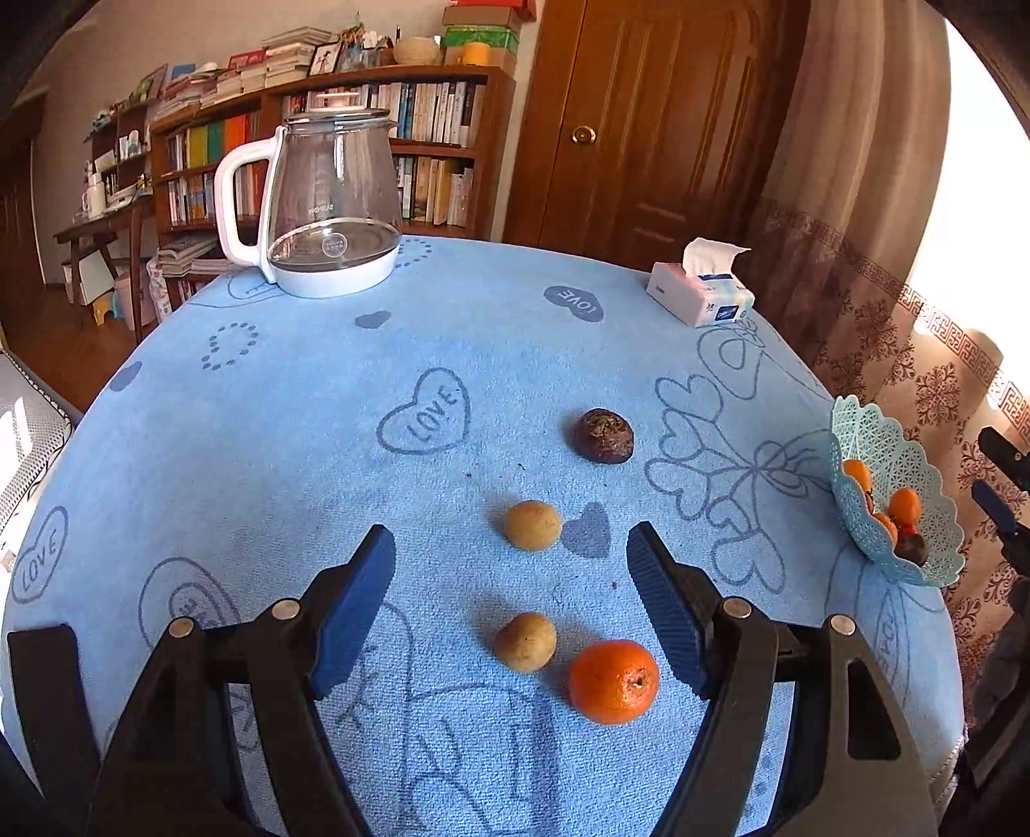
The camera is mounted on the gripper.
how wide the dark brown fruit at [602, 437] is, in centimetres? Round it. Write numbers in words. four centimetres
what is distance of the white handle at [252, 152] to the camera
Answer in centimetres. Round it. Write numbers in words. twenty-four centimetres
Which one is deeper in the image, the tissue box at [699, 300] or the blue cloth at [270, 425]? the tissue box
